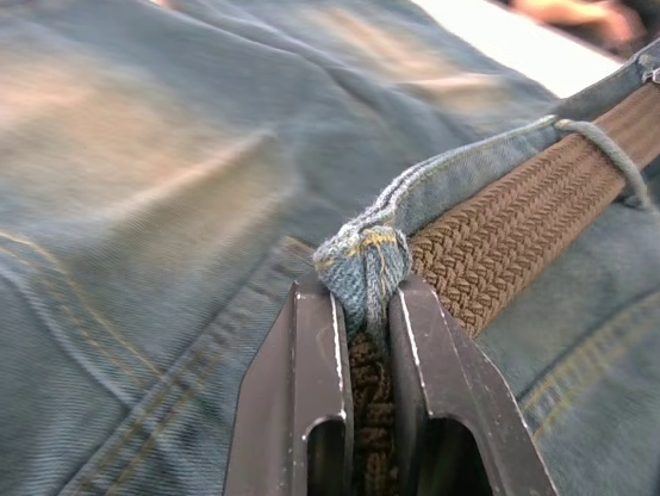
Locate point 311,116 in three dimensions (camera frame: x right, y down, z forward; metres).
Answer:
(-0.010, -0.073, 0.261)

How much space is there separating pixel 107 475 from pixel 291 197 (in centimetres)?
13.1

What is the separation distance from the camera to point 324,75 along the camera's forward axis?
29.5 cm

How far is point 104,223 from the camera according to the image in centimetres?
17.8

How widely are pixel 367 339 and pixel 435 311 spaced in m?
0.012

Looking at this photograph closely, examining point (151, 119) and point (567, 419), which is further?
point (151, 119)

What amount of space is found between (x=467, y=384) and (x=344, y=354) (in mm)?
17

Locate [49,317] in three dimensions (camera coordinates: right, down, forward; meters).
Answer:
(-0.089, 0.022, 0.145)

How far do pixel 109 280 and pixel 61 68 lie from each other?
0.485ft

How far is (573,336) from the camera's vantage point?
18.4 centimetres

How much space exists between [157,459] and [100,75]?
0.670 ft

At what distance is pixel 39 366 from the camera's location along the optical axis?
134 millimetres

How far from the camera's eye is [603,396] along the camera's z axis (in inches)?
6.85

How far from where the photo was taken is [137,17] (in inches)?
11.27

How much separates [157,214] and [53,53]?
0.136m

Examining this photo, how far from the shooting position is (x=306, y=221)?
8.07 inches

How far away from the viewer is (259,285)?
0.177 m

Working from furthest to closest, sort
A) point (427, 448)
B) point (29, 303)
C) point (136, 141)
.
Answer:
point (136, 141) → point (29, 303) → point (427, 448)

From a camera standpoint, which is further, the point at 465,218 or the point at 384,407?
the point at 465,218

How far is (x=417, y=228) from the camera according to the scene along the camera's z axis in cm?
11.7

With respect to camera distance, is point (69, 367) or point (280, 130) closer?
point (69, 367)

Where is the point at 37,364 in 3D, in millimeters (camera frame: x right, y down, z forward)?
(-86, 34, 134)

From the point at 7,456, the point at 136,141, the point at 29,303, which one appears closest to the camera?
the point at 7,456
